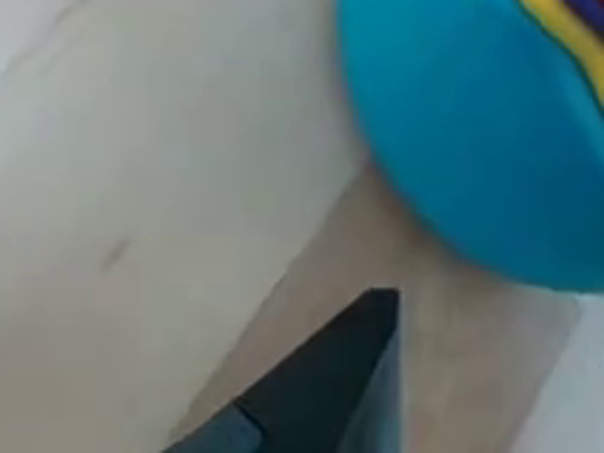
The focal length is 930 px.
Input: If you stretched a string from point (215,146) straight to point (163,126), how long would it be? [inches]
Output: 0.3 inches
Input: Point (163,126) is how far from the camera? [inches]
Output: 4.8 inches
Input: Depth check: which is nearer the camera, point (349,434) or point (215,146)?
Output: Point (349,434)
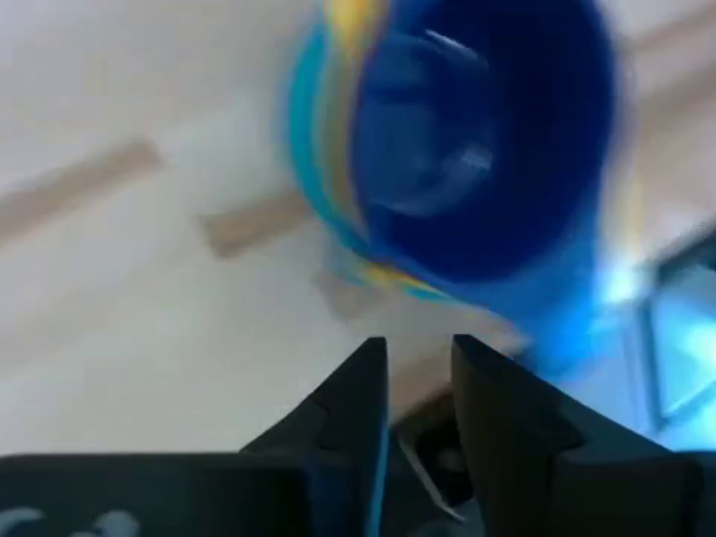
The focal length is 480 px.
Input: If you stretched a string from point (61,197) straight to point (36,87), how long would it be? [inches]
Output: 1.1 inches
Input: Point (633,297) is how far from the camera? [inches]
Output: 9.3 inches
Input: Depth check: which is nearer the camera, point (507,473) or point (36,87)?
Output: Point (507,473)
